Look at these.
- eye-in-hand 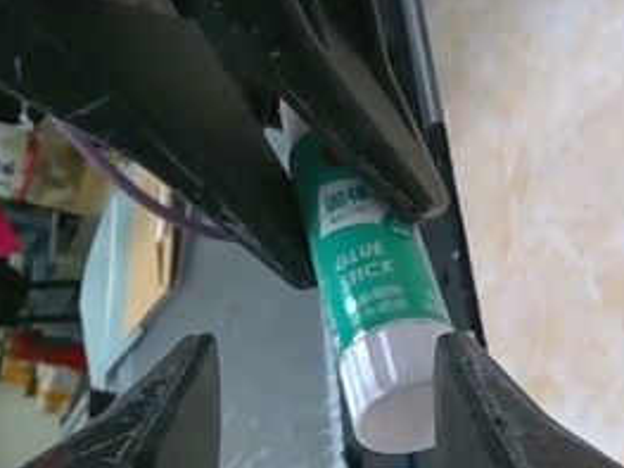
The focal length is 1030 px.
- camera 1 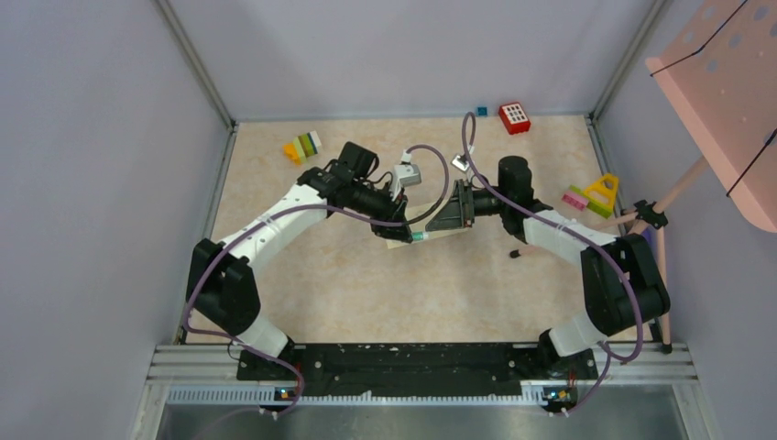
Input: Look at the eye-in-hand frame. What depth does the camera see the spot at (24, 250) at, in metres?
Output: 3.453
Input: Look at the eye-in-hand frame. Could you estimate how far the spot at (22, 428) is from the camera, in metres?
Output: 4.547
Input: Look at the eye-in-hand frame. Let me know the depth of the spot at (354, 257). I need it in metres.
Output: 0.168
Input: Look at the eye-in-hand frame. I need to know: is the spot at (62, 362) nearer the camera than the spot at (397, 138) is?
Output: No
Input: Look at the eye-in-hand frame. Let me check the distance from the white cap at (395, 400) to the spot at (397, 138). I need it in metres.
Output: 0.045
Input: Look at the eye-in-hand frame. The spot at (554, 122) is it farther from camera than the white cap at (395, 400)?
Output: Yes
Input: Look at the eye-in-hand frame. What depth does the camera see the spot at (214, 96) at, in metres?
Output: 0.192
